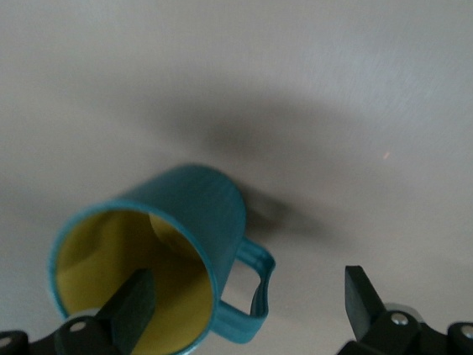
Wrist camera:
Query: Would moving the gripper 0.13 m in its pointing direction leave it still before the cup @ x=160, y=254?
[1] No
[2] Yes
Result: 1
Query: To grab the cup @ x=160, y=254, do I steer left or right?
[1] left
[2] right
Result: 1
